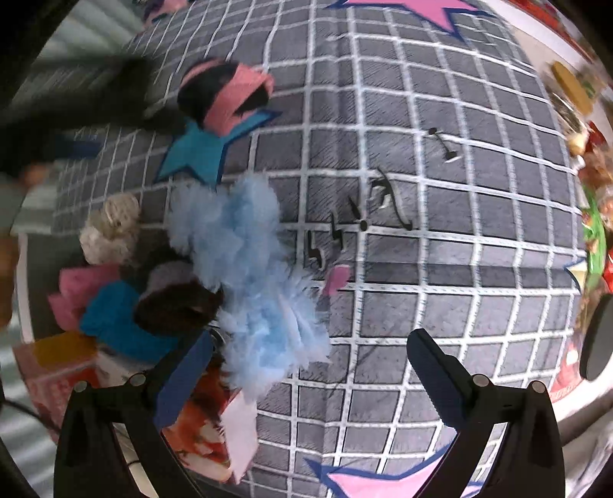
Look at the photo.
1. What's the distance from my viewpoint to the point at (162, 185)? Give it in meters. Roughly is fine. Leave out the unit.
0.20
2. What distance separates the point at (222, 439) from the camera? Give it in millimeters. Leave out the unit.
122
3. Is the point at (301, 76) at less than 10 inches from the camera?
Yes
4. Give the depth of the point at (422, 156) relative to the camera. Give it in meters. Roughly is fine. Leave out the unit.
0.15
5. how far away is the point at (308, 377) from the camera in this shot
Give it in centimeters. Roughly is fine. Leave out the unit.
17
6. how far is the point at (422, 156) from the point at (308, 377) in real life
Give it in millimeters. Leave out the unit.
194
